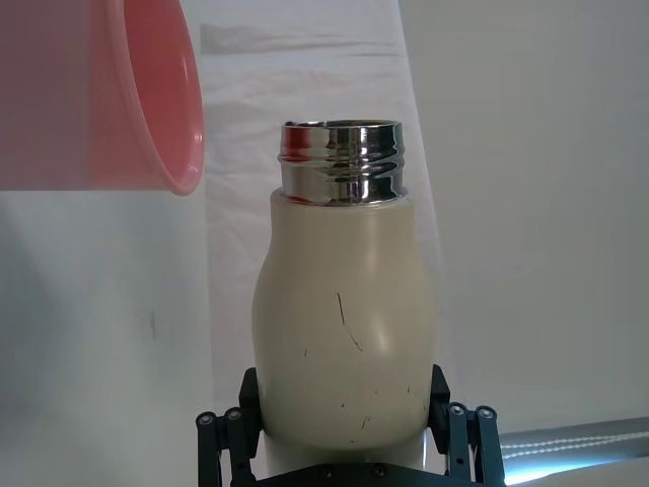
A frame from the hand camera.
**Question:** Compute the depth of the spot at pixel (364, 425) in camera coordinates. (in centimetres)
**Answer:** approximately 14.0 cm

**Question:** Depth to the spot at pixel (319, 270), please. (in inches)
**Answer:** approximately 5.1 in

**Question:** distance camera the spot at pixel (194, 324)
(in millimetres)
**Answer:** approximately 392 mm

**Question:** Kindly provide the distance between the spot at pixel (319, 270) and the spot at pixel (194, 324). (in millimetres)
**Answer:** approximately 300 mm

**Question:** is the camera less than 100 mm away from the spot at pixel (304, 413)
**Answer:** nope

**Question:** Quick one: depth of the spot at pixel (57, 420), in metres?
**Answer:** approximately 0.174 m

